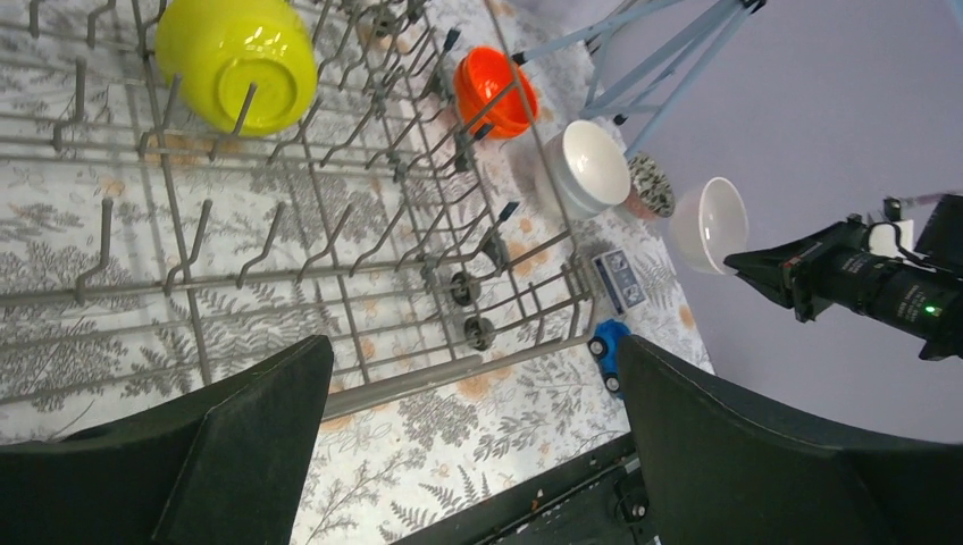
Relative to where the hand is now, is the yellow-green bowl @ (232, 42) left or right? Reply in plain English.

The yellow-green bowl @ (232, 42) is positioned to the gripper's left.

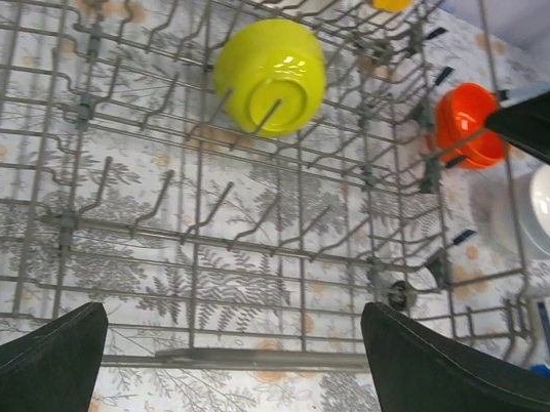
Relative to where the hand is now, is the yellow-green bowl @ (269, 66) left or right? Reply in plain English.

The yellow-green bowl @ (269, 66) is positioned to the gripper's right.

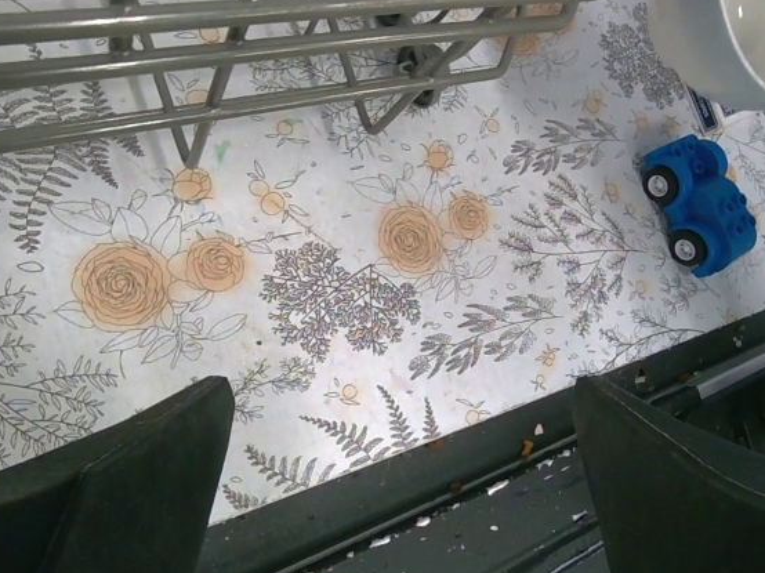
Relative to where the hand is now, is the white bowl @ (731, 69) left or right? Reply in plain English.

The white bowl @ (731, 69) is positioned to the gripper's right.

